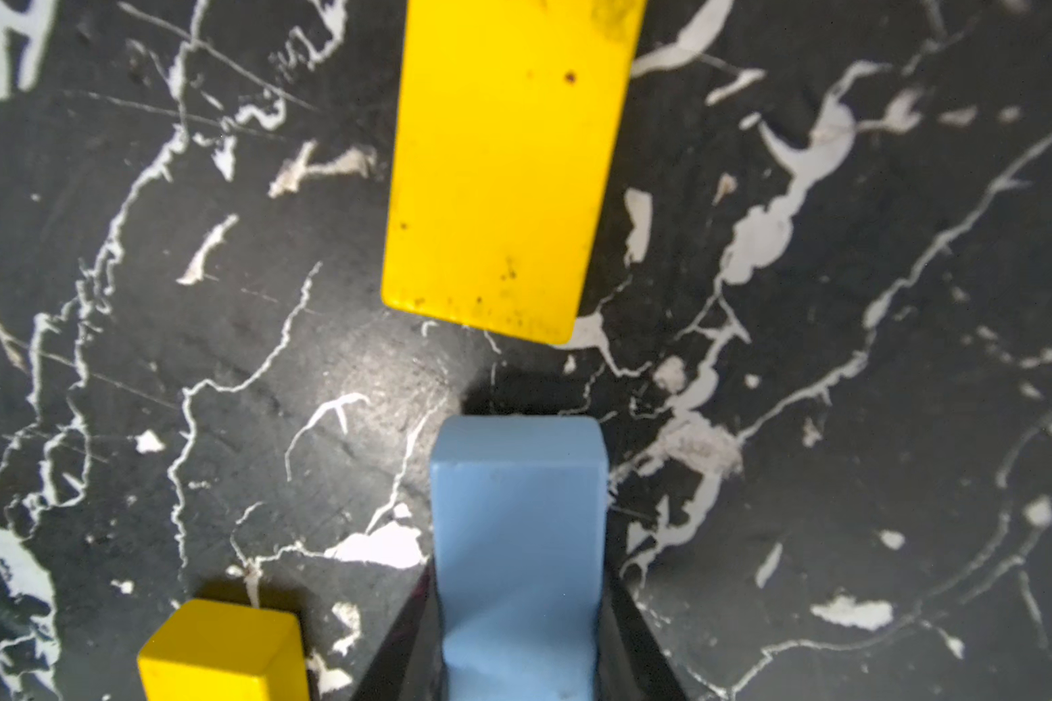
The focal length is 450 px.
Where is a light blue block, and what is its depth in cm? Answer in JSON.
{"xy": [518, 470], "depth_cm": 7.1}
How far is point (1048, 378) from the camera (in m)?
0.075
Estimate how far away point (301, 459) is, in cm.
9.5
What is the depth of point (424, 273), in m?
0.068
